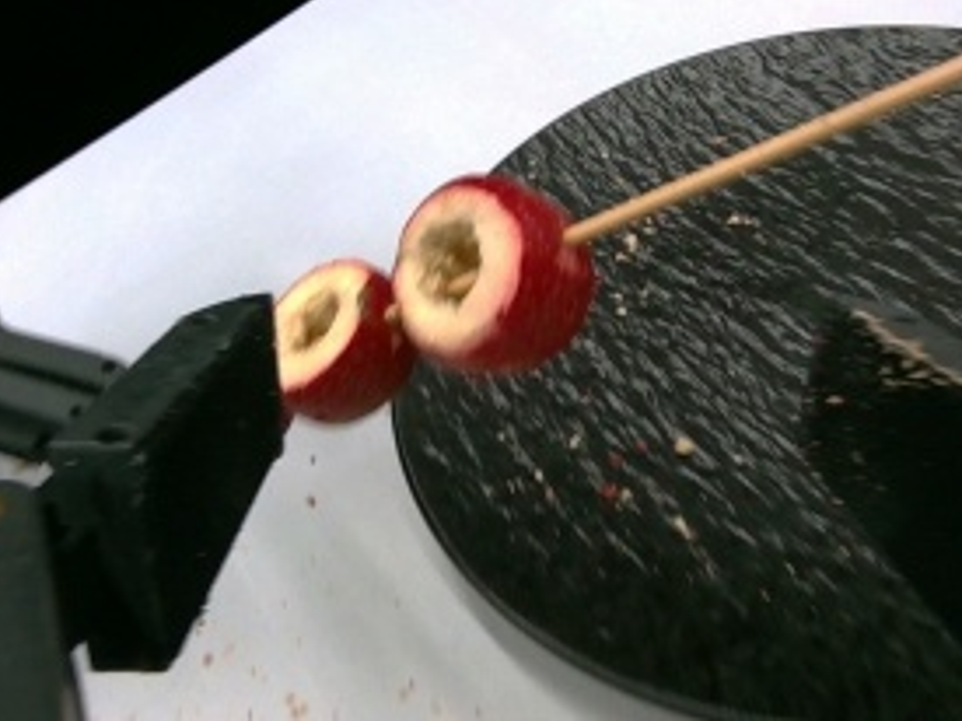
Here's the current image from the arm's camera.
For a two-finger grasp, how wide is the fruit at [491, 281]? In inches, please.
around 1.3 in
